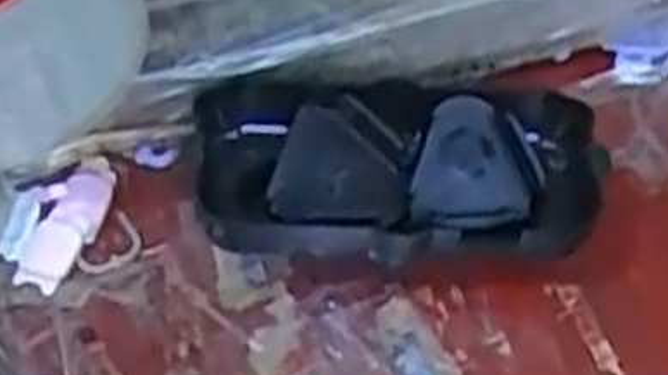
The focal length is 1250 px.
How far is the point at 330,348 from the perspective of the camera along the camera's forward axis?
1.077 feet

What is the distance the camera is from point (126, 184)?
0.362 meters

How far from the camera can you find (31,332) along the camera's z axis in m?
0.331

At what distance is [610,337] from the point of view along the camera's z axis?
0.333 metres

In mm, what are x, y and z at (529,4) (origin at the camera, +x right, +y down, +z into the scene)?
(59, -55, 375)

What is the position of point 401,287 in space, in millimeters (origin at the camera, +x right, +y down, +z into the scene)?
(18, 27, 340)

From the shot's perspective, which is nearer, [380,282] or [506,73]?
[380,282]

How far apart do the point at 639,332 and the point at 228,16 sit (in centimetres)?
14.8

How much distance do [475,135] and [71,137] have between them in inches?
4.39

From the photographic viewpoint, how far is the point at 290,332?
13.07 inches

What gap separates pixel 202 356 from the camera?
12.86 inches

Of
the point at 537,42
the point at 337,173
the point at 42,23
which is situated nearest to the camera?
the point at 42,23

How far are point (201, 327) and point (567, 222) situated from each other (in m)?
0.101

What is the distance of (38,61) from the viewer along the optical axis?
1.035 feet

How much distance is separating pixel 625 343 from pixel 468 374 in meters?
0.044

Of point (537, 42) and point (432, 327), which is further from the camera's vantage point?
point (537, 42)

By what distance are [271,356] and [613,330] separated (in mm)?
92

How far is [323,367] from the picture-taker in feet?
1.065

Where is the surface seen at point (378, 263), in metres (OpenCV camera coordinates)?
(0.012, 0.020, 0.331)

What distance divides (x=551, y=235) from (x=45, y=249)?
0.448 ft

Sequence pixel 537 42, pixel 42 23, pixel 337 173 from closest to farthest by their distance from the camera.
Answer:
pixel 42 23 → pixel 337 173 → pixel 537 42

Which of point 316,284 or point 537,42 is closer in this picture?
point 316,284

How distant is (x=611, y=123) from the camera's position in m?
0.382
